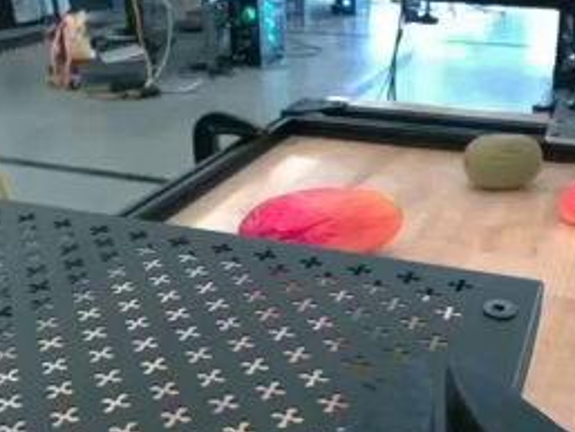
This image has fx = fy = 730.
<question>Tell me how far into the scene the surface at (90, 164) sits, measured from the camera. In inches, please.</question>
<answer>approx. 135.2 in</answer>
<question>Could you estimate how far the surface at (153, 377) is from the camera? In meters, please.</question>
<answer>approx. 0.179 m</answer>
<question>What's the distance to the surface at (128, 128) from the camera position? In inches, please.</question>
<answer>approx. 154.9 in</answer>
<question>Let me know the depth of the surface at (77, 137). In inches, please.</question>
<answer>approx. 151.3 in</answer>
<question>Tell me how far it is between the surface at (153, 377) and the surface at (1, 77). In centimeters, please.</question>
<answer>approx. 534.5 cm</answer>
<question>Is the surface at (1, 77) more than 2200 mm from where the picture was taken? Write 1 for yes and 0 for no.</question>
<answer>1</answer>
